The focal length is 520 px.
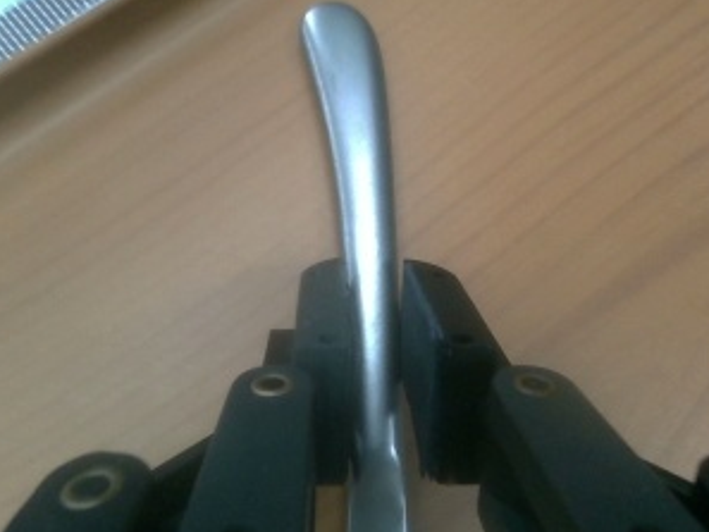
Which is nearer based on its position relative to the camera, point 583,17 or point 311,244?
point 311,244

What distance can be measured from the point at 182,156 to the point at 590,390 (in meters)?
0.108

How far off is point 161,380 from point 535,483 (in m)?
0.079

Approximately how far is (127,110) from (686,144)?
0.458ft

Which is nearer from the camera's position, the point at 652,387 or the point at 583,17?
the point at 652,387

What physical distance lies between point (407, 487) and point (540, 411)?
36mm

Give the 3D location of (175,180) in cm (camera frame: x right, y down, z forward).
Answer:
(-4.1, -2.0, 11.8)

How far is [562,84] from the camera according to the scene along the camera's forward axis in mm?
137

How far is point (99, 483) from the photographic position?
0.057m

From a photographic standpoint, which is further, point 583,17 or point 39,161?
point 583,17

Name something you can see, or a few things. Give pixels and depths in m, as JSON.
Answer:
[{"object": "slim handle", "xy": [356, 165], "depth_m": 0.105}]

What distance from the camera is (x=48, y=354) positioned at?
0.106 m

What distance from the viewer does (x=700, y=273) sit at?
12.9cm

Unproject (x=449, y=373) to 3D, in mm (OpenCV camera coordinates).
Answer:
(13, 15, 75)

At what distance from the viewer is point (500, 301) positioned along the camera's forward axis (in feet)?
0.397

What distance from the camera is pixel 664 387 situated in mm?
121

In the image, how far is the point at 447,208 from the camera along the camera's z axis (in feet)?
0.409

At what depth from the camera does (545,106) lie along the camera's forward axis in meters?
0.135
